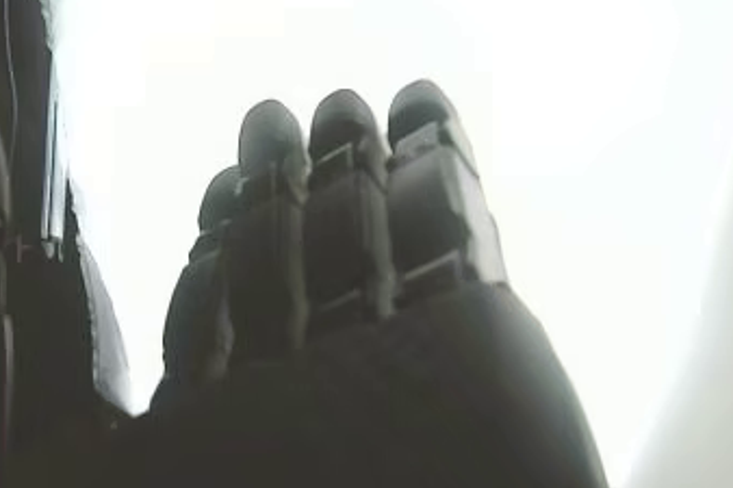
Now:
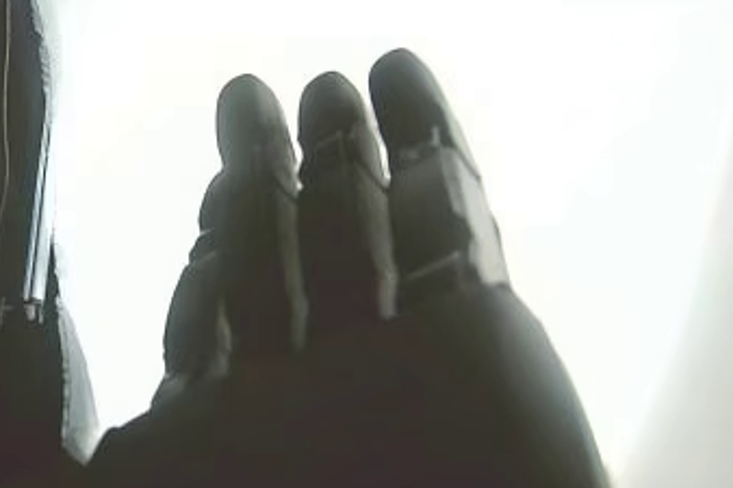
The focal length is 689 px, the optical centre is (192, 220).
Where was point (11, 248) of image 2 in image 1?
[26, 182]
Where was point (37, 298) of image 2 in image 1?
[56, 236]
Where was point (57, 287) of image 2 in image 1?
[76, 225]
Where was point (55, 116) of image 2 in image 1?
[57, 41]
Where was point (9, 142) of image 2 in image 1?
[14, 72]
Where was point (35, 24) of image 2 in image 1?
out of view
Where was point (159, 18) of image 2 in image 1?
out of view
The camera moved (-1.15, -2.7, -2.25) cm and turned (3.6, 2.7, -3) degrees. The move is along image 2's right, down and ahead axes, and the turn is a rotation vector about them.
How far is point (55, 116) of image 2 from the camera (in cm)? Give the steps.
In image 1: (57, 41)
Lens distortion: small
With the camera's turn undone = (57, 41) rotated by (-3.6, -2.7, 3) degrees = (34, 77)
Disparity in y = 77 - 116 = -39 px
Pixels from centre = 77 - 220 = -143 px
Depth = (focal length × move down - pixels from centre × move ahead) / disparity = (689 × (-2.7) - (-143) × (-2.25)) / (-39) = (-1860.3 - 321.75) / (-39) = -2182.05 / (-39) = 56.0 cm
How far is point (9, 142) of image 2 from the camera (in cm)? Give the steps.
In image 1: (14, 72)
Lens distortion: small
With the camera's turn undone = (14, 72) rotated by (-3.6, -2.7, 3) degrees = (-12, 105)
Disparity in y = 105 - 142 = -37 px
Pixels from centre = 105 - 220 = -115 px
Depth = (focal length × move down - pixels from centre × move ahead) / disparity = (689 × (-2.7) - (-115) × (-2.25)) / (-37) = (-1860.3 - 258.75) / (-37) = -2119.05 / (-37) = 57.3 cm
